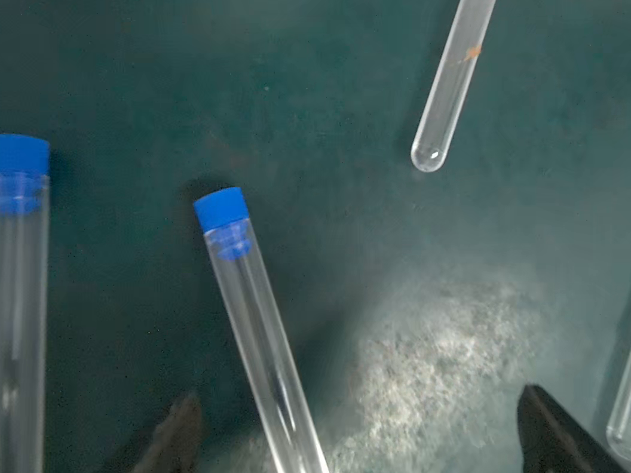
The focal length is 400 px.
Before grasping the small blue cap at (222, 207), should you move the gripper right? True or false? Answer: False.
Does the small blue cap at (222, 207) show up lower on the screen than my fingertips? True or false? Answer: False.
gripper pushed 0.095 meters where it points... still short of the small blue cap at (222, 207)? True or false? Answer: False.
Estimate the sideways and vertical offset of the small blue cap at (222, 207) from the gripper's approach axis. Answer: 0.044 meters left; 0.023 meters up.
